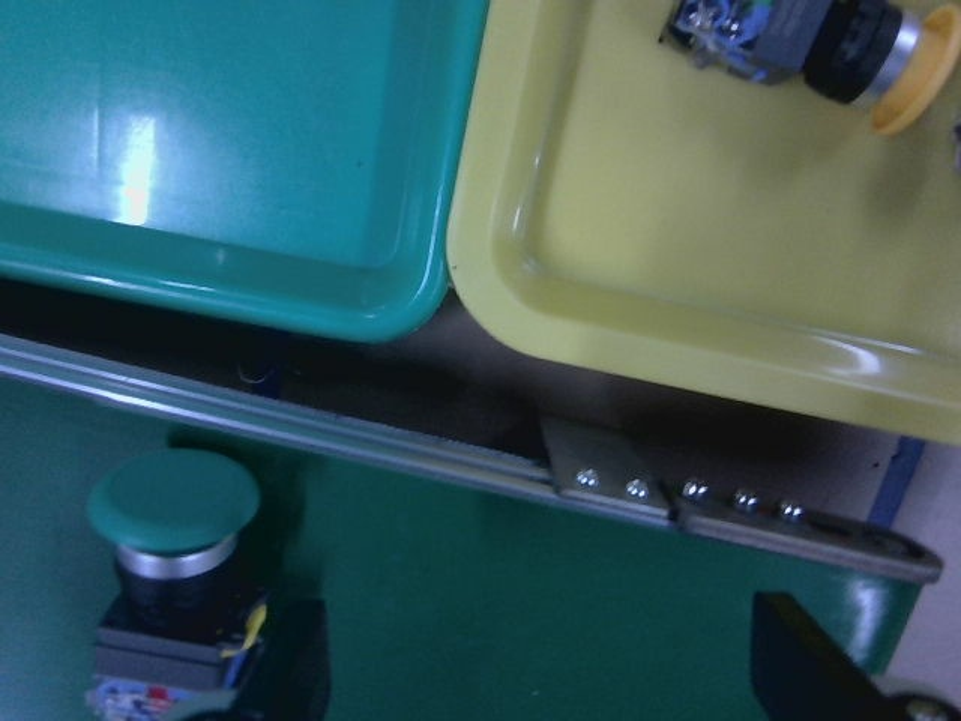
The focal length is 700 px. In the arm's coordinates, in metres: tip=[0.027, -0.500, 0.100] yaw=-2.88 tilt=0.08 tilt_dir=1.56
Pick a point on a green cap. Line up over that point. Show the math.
Green cap: pixel (171, 502)
Spot straight below the gripper: (528, 545)
Offset right in the image ~ -0.094 m
Offset up in the image ~ 0.018 m
Image right, in the arm's axes = (cos(yaw), sin(yaw)) = (cos(-2.88), sin(-2.88)) = (-0.966, -0.259)
Image up, in the arm's axes = (-sin(yaw), cos(yaw)) = (0.259, -0.966)
Move = offset right * image right + offset up * image up = -0.094 * (-0.966, -0.259) + 0.018 * (0.259, -0.966) = (0.095, 0.007) m
Target = tip + move = (0.027, -0.500) + (0.095, 0.007) = (0.122, -0.493) m
Length of the move = sqrt(0.095**2 + 0.007**2) = 0.095 m
Lined up to begin with (within 0.02 m)? 0.095 >= 0.02, so no
